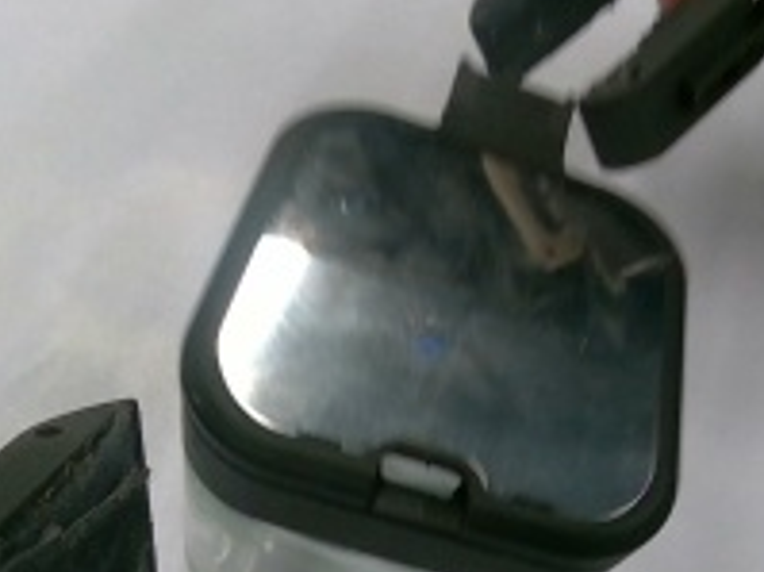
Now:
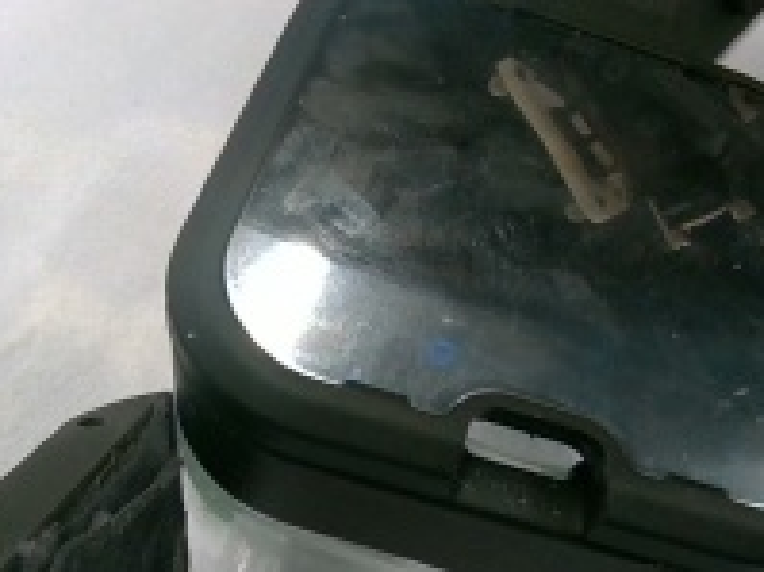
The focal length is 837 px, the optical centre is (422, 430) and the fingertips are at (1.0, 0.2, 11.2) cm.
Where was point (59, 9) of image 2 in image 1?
[78, 67]
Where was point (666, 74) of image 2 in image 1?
[551, 190]
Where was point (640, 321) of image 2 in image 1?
[508, 387]
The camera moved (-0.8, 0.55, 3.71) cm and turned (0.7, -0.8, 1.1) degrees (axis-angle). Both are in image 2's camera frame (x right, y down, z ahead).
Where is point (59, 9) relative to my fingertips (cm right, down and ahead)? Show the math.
Match in image 1: (78, 67)
Lens distortion: small
Without the rotation = (78, 67) rotated by (-0.7, 0.8, -1.1) degrees = (87, 88)
Parallax in y = 88 - 9 = 79 px
Pixels from centre = 88 - 430 = -342 px
Depth = (focal length * move down - pixels from centre * move ahead) / parallax = (837 * 0.55 - (-342) * 3.71) / 79 = (460.35 - (-1268.82)) / 79 = 1729.17 / 79 = 21.9 cm
Right of the camera = (x - centre x) * depth / focal length = (59 - 422) * 21.9 / 837 = -9.5 cm
Down from the camera = (y - centre y) * depth / focal length = (9 - 430) * 21.9 / 837 = -11.0 cm
Offset = (right, down, depth) - fingertips = (-9.5, -11.0, 21.9) - (1.0, 0.2, 11.2) = (-10.5, -11.2, 10.7) cm
Between the fingers? no
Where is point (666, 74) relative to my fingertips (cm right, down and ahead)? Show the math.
Match in image 1: (551, 190)
Lens distortion: small
Without the rotation = (551, 190) rotated by (-0.7, 0.8, -1.1) degrees = (558, 198)
Parallax in y = 198 - 74 = 124 px
Pixels from centre = 198 - 430 = -232 px
Depth = (focal length * move down - pixels from centre * move ahead) / parallax = (837 * 0.55 - (-232) * 3.71) / 124 = (460.35 - (-860.72)) / 124 = 1321.07 / 124 = 10.7 cm
Right of the camera = (x - centre x) * depth / focal length = (666 - 422) * 10.7 / 837 = 3.1 cm
Down from the camera = (y - centre y) * depth / focal length = (74 - 430) * 10.7 / 837 = -4.6 cm
Offset = (right, down, depth) - fingertips = (3.1, -4.6, 10.7) - (1.0, 0.2, 11.2) = (2.1, -4.8, -0.5) cm
Between the fingers? no
